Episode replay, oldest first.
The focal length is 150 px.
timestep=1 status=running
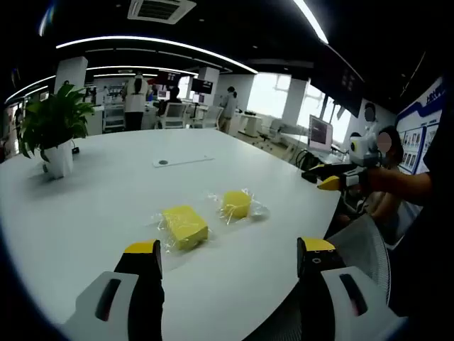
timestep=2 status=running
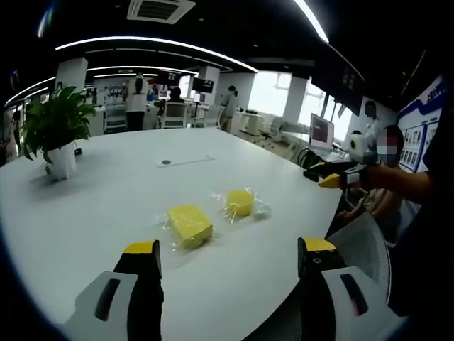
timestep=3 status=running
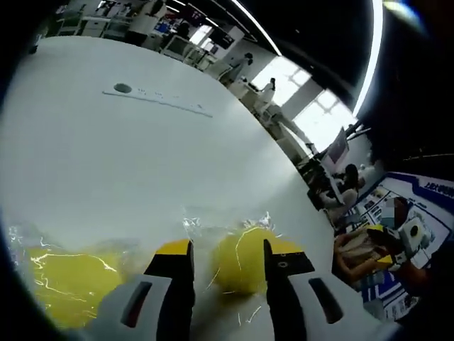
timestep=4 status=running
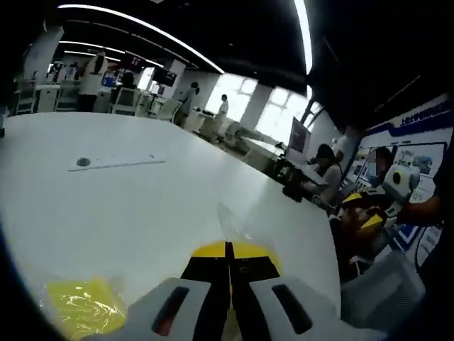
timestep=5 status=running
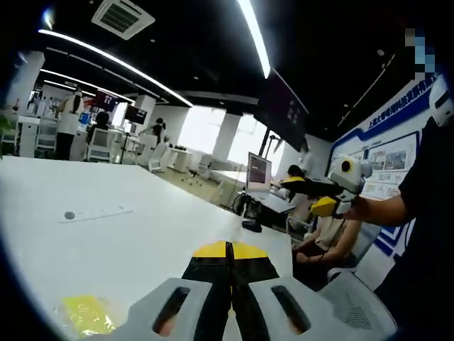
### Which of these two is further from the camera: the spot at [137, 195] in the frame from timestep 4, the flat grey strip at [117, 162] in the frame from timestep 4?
The flat grey strip at [117, 162] in the frame from timestep 4

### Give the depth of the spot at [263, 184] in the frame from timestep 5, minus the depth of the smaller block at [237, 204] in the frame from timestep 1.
64.0 cm

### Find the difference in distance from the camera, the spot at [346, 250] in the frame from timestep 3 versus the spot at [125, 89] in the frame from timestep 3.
45.4 cm

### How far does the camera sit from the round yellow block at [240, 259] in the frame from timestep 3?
11.6 cm

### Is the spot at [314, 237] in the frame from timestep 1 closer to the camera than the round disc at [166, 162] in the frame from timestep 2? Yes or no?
Yes

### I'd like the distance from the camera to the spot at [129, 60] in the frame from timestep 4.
182.2 cm

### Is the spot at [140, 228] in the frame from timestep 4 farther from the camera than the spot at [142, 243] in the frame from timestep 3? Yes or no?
Yes

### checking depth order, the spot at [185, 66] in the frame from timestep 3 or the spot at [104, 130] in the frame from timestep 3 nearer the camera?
The spot at [104, 130] in the frame from timestep 3

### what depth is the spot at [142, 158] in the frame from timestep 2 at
56.4 cm

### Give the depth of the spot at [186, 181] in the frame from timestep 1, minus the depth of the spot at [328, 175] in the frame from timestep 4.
-91.5 cm

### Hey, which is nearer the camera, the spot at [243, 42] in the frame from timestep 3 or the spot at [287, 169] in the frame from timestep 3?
The spot at [287, 169] in the frame from timestep 3

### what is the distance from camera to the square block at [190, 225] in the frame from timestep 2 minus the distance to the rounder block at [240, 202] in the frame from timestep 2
-10.3 cm

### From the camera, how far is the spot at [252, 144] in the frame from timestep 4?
211.0 cm

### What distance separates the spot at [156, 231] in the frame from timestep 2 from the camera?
28.5 cm

